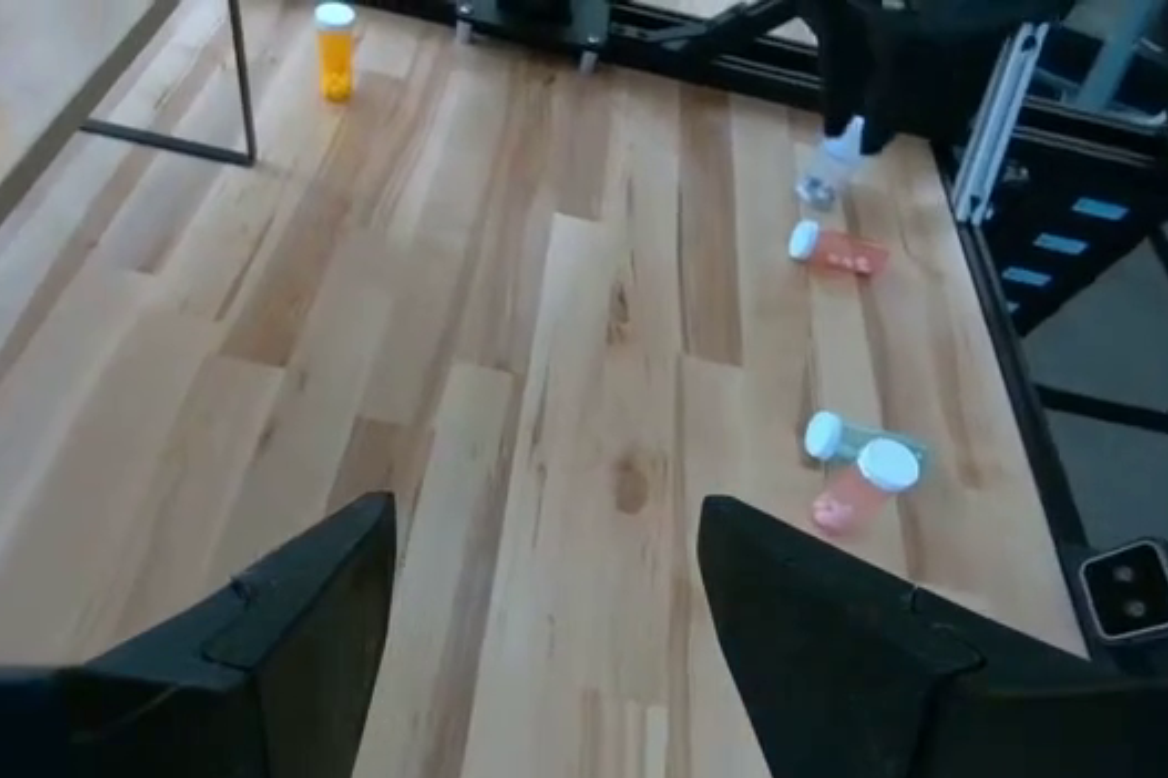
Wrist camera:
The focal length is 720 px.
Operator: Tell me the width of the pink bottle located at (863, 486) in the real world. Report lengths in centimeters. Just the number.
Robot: 2.7
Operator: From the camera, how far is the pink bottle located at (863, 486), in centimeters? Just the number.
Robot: 35.4
